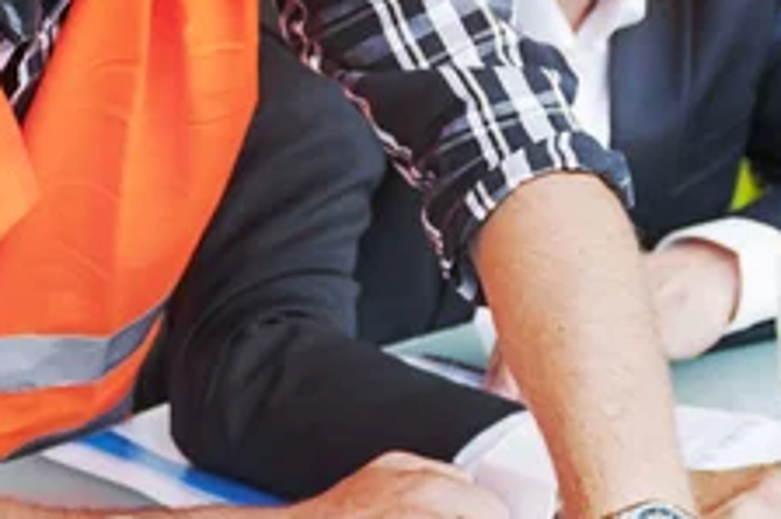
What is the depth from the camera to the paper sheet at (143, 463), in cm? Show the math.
Opposite edges: (41, 455), (273, 497)
Physical size across the view: about 15.6 cm
Size in the image = sqrt((273 - 41)^2 + (497 - 455)^2) = 236 px
Focal length: about 2470 px
Distance = focal length * physical size / size in the image = 2470 * 15.6 / 236 = 163.3 cm
